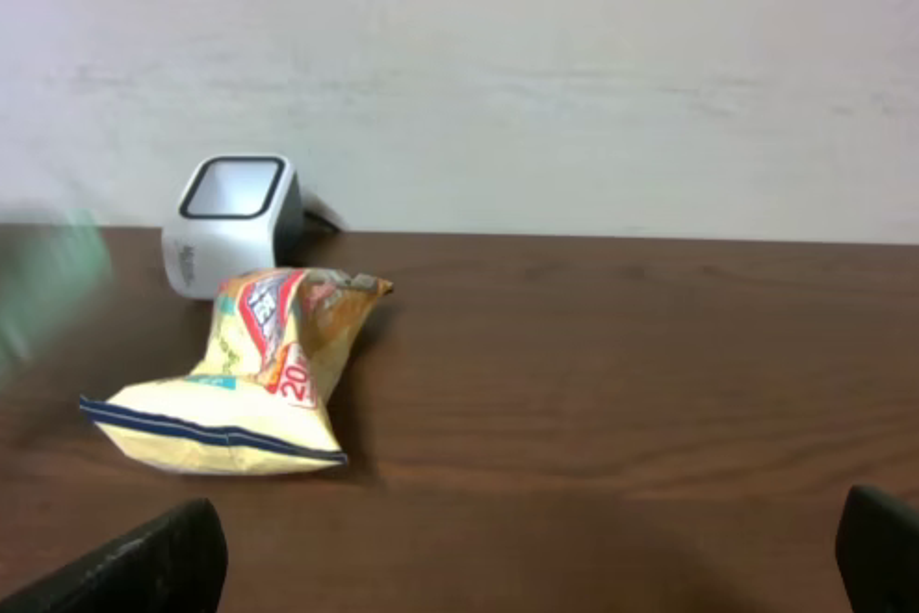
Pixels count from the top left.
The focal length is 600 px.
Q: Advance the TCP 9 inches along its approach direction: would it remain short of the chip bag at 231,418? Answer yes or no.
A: no
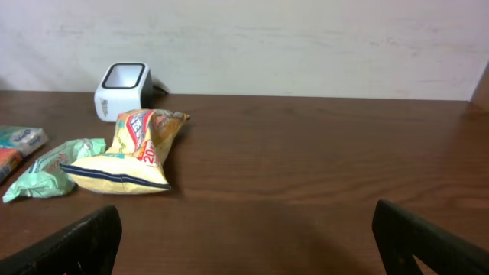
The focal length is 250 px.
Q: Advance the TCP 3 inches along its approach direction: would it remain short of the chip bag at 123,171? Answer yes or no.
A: yes
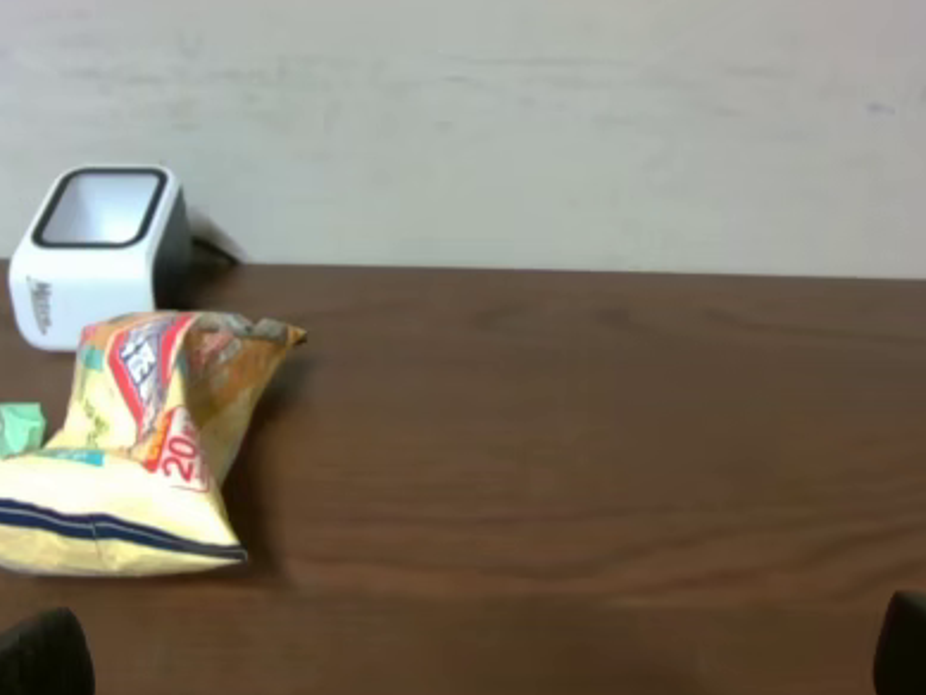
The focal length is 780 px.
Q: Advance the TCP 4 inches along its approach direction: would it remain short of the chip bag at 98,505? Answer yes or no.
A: yes
